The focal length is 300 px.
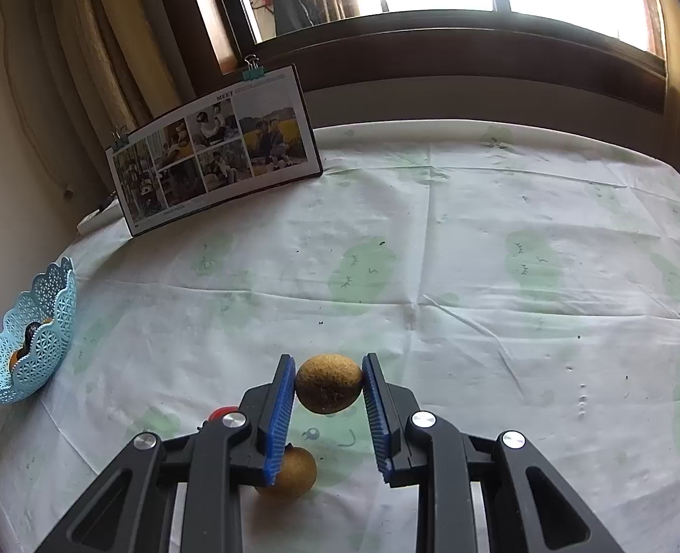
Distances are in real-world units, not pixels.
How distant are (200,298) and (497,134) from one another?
38.4 cm

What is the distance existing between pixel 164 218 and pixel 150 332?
0.21 m

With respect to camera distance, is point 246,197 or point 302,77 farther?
point 302,77

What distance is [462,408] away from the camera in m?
0.12

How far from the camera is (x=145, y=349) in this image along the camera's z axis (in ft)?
0.64

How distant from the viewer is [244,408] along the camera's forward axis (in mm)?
85

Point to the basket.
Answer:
[33,350]

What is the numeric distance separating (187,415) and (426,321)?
0.15 m

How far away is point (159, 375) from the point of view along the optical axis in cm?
17.2

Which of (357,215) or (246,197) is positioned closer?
(357,215)

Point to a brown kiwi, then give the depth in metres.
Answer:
(329, 383), 0.110 metres

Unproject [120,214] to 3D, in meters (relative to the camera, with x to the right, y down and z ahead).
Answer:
(-0.420, -0.125, 0.454)

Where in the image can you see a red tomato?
[220,413]

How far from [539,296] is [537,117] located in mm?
580

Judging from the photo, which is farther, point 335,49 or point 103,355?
point 335,49

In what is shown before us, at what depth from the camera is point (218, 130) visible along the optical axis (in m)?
0.31

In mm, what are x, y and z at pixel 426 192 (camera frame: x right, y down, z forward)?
(80, -78, 262)

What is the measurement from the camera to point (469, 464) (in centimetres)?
6.4

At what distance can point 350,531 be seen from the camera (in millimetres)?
92

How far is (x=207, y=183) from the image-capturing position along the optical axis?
0.34m
